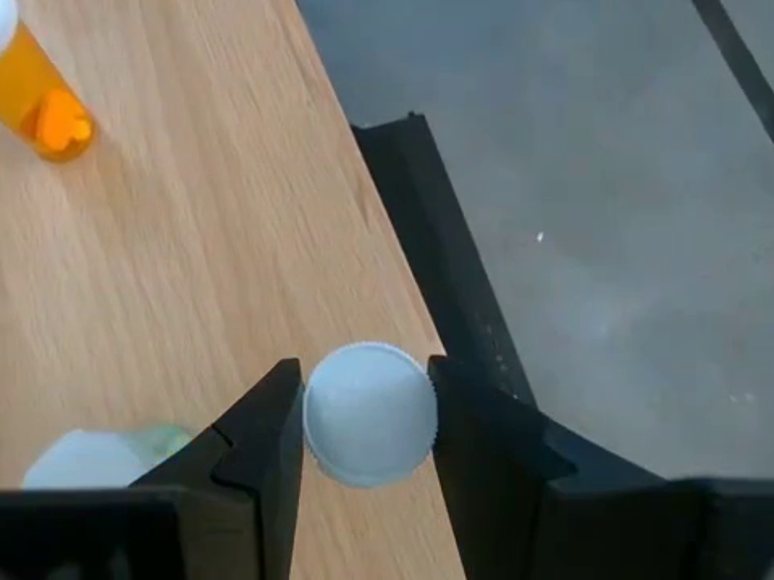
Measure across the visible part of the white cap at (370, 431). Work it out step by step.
Actual size ≈ 2.6 cm
Edges: (370, 343), (370, 487)
Size in the image = 487 - 343 = 144 px
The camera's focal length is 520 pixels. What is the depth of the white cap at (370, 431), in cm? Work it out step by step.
Distance = focal length · actual size / size in the image = 520 · 2.6 / 144 = 9.4 cm
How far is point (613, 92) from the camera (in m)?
1.31
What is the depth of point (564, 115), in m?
1.29
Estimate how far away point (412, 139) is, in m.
0.73
